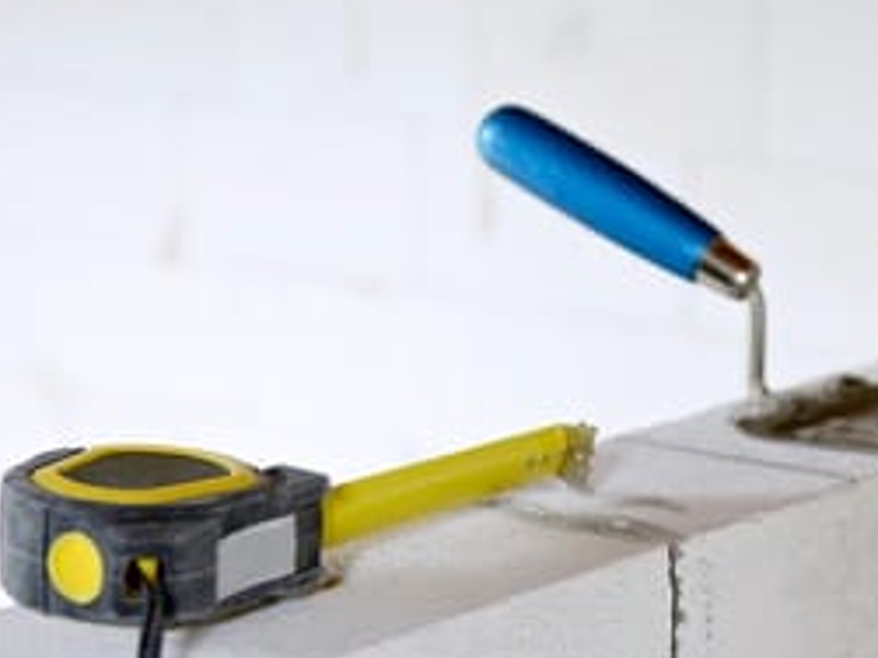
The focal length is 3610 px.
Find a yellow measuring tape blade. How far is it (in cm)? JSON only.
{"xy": [452, 481], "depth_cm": 98.3}
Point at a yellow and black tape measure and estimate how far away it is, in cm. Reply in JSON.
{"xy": [211, 561], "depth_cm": 88.1}
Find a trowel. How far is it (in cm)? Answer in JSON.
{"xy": [739, 281], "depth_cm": 108.0}
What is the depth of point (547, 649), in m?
0.919
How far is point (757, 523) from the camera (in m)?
0.976
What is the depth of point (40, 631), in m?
0.875
